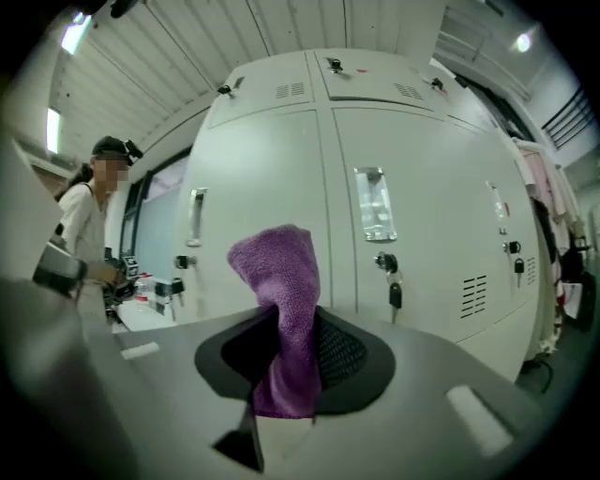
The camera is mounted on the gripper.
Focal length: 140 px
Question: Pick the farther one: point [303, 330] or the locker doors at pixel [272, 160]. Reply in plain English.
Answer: Of point [303, 330] and the locker doors at pixel [272, 160], the more distant from the viewpoint is the locker doors at pixel [272, 160].

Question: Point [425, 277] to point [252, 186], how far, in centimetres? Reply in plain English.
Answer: The distance of point [425, 277] from point [252, 186] is about 27.3 cm.

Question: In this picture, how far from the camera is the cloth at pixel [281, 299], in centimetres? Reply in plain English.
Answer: Measured from the camera, the cloth at pixel [281, 299] is 8.2 cm away.

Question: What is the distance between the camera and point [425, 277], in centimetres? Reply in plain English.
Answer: From the lens, point [425, 277] is about 14.3 cm away.

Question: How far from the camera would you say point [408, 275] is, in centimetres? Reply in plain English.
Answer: The distance from the camera to point [408, 275] is 14.8 cm.

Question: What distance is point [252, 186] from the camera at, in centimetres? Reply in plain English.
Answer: Along the camera's viewing axis, point [252, 186] is 20.3 cm out.

